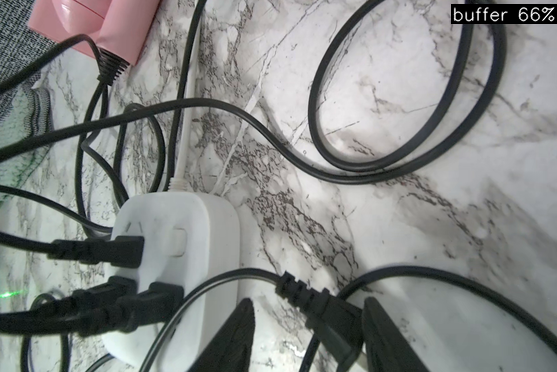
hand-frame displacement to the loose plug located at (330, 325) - right: 8 mm, down: 1 mm, back: 4 mm
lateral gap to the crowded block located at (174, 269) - left: 79 mm
